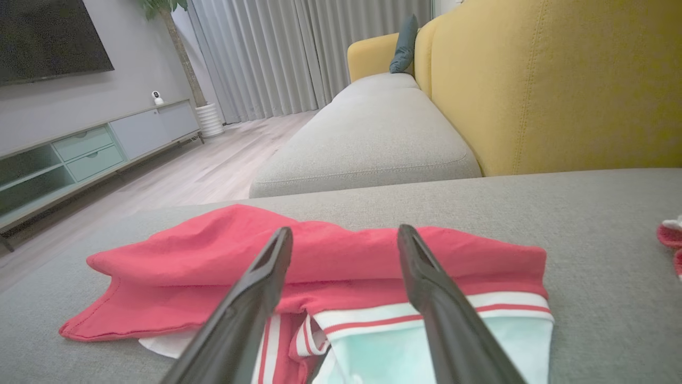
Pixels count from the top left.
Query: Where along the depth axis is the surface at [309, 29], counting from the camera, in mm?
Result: I'd say 3163 millimetres.
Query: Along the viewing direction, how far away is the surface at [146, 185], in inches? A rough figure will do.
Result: Around 80 inches.
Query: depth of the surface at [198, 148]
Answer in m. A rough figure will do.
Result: It's roughly 2.87 metres from the lens.
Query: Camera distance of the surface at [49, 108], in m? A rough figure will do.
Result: I'd say 1.87 metres.
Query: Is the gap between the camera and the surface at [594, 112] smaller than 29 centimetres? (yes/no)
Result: no
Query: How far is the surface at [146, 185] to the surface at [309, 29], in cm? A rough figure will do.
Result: I get 258 centimetres.
